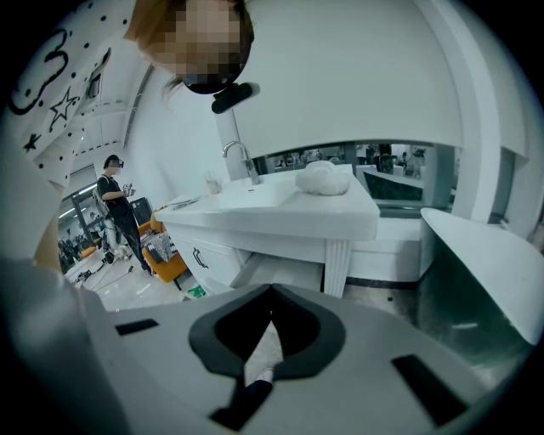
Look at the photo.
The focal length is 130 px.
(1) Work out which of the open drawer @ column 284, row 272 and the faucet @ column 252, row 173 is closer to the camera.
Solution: the open drawer
